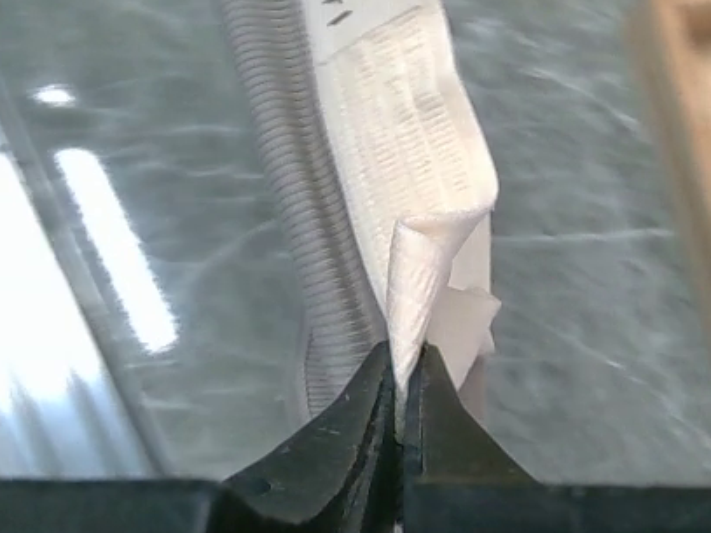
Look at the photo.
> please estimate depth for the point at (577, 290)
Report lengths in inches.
Roughly 16.4 inches.
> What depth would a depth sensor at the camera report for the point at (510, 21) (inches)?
Its depth is about 17.5 inches.
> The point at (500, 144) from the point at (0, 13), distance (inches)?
Best guess: 12.4 inches.
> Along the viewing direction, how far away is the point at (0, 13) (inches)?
About 17.3 inches from the camera.
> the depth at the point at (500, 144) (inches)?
Depth: 17.0 inches.
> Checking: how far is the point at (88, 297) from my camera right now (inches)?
16.3 inches or so.
